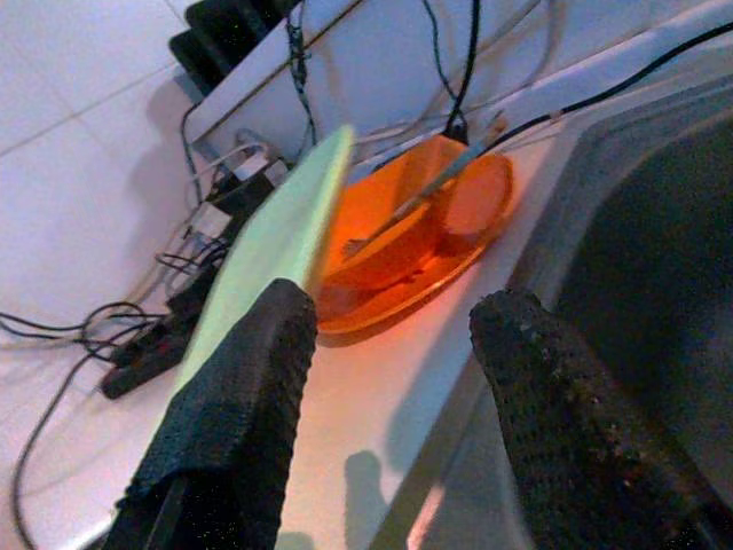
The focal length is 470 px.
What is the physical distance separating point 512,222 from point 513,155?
110 millimetres

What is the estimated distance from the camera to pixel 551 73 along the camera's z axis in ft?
1.370

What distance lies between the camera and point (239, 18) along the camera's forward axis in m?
0.643

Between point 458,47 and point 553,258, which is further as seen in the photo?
point 458,47

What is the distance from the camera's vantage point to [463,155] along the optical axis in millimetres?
263

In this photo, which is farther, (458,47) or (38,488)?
(38,488)

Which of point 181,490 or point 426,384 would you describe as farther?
point 426,384

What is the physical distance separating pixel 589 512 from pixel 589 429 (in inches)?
0.46

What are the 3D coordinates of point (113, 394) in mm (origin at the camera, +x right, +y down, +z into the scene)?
(-317, 161, 574)

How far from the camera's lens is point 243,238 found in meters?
0.284

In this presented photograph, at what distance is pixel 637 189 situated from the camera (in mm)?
295

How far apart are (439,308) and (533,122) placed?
0.230m

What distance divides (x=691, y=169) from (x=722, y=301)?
0.094 metres

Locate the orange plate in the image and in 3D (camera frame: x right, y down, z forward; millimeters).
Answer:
(425,242), at (43, -18, 329)

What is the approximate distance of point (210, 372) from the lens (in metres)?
0.069

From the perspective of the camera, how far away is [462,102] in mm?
465

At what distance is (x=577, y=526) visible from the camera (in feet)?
0.211

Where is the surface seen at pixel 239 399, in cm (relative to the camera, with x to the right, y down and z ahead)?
(-1.7, 1.8, 6.3)
